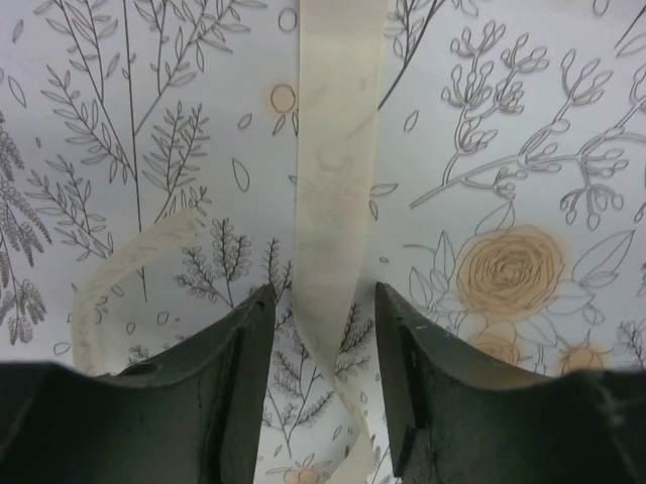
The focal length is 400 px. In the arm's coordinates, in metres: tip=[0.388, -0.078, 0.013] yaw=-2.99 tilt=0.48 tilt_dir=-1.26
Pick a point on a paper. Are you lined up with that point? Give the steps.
Paper: at (512, 128)
Where the gripper would land: (324, 291)
Gap right in the image ≈ 0.061 m
Gap up in the image ≈ 0.061 m
Image right, in the arm's axes = (cos(yaw), sin(yaw)) = (cos(-2.99), sin(-2.99)) = (-0.989, -0.151)
Image up, in the arm's axes = (-sin(yaw), cos(yaw)) = (0.151, -0.989)
Move = gap right · image right + gap up · image up = 0.061 · (-0.989, -0.151) + 0.061 · (0.151, -0.989) = (-0.051, -0.070) m
Target = tip + move = (0.388, -0.078) + (-0.051, -0.070) = (0.337, -0.148) m
Distance to move = √((-0.051)² + (-0.070)²) = 0.087 m
Lined up (within 0.02 m)? 0.087 ≥ 0.02, so no
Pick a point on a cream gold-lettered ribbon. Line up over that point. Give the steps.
Cream gold-lettered ribbon: at (341, 30)
Where the gripper would land: (324, 291)
Gap right in the image ≈ 0.006 m
Gap up in the image ≈ 0.089 m
Image right, in the arm's axes = (cos(yaw), sin(yaw)) = (cos(-2.99), sin(-2.99)) = (-0.989, -0.151)
Image up, in the arm's axes = (-sin(yaw), cos(yaw)) = (0.151, -0.989)
Move = gap right · image right + gap up · image up = 0.006 · (-0.989, -0.151) + 0.089 · (0.151, -0.989) = (0.008, -0.089) m
Target = tip + move = (0.388, -0.078) + (0.008, -0.089) = (0.396, -0.167) m
Distance to move = √(0.008² + (-0.089)²) = 0.089 m
Lined up before the move (within 0.02 m)? 0.089 ≥ 0.02, so no
